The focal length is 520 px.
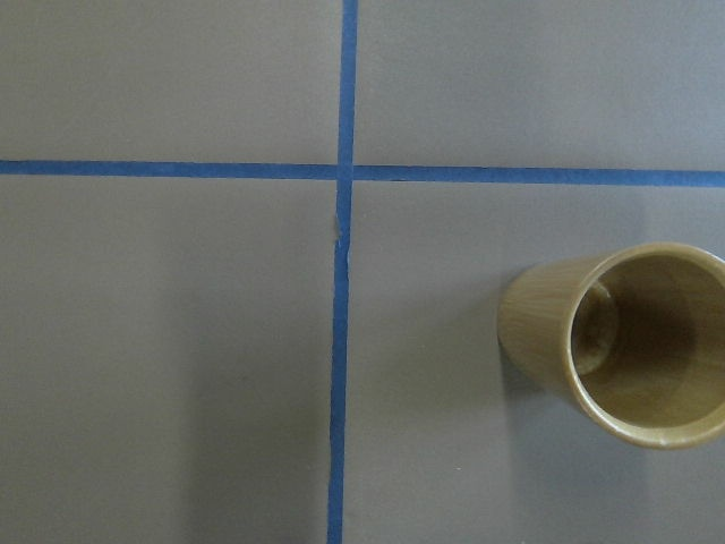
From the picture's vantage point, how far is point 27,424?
1.169 feet

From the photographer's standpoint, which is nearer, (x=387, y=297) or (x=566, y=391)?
(x=566, y=391)

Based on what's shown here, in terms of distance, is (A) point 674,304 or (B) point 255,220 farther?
(B) point 255,220

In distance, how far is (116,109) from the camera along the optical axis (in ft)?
1.166

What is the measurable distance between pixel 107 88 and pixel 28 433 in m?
0.241

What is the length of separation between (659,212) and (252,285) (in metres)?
0.271

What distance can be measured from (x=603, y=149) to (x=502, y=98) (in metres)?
0.073

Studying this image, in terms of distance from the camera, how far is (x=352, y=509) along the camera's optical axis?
1.132 ft

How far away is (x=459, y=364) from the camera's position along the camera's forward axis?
343mm

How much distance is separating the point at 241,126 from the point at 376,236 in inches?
4.60

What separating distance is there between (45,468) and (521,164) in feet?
1.244

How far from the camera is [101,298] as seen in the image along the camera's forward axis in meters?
0.355

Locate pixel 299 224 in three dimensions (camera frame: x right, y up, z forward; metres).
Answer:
(-0.043, 0.030, 0.349)

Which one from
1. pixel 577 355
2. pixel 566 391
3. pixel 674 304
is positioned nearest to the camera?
pixel 566 391

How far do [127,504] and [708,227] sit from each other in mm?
425

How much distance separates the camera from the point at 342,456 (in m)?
0.346

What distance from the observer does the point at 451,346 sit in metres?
0.344

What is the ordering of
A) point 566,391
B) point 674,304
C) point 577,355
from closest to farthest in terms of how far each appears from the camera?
point 566,391 < point 674,304 < point 577,355

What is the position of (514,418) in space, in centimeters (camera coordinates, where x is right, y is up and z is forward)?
(9.8, -9.7, 34.1)

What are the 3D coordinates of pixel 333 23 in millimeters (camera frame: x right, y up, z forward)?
(-20, 165, 350)

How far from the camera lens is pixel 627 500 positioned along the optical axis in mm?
337

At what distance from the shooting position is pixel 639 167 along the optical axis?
340 mm

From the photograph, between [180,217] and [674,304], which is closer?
[674,304]
